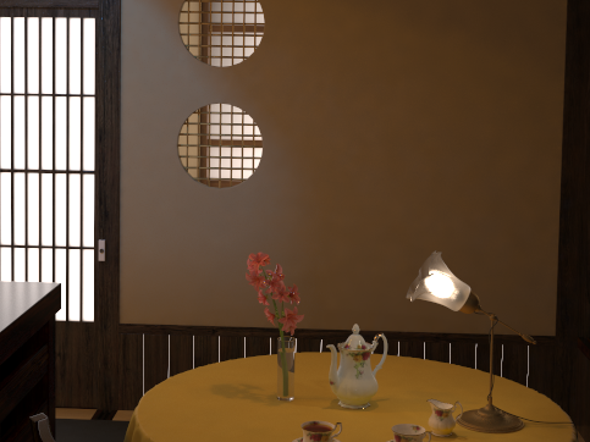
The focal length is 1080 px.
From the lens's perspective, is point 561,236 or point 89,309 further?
point 89,309

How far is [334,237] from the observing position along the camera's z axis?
532 cm

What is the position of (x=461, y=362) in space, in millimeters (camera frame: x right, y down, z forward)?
(810, 686, 5384)

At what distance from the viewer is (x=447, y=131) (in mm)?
5236

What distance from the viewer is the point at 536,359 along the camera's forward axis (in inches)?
212

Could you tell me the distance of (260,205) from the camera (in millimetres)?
5313

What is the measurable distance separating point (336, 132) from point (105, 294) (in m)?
1.40

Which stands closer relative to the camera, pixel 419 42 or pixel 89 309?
pixel 419 42

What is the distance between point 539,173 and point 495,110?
373 mm

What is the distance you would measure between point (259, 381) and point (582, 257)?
2286mm

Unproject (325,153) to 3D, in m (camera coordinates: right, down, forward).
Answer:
(0.15, -0.33, 5.26)

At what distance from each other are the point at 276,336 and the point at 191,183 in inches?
34.0

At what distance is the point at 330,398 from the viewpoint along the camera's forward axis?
3446mm

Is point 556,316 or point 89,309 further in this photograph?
point 89,309

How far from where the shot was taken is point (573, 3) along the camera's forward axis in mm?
5123

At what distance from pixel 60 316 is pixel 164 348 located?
2005mm

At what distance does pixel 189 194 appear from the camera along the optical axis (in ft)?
17.4

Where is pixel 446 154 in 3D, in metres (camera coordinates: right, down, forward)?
(0.73, -0.32, 5.25)

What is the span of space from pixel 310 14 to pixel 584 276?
1.83 metres

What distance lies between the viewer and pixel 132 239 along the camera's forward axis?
211 inches

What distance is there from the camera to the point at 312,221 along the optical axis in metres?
5.32
